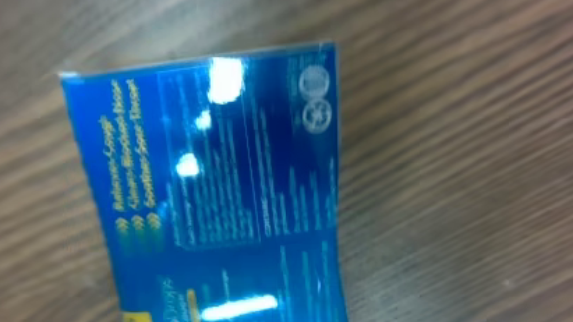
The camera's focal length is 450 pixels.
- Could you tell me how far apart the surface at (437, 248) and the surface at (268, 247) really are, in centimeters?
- I'd say 7.7 cm.
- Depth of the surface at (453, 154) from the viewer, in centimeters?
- Around 17.4 cm.
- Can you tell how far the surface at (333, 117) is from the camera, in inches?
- I'd say 5.4 in.
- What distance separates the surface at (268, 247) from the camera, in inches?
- Close to 5.5 in.
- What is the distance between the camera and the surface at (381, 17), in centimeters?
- It's about 16.1 cm away.
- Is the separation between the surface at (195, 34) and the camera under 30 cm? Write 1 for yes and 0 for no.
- 1
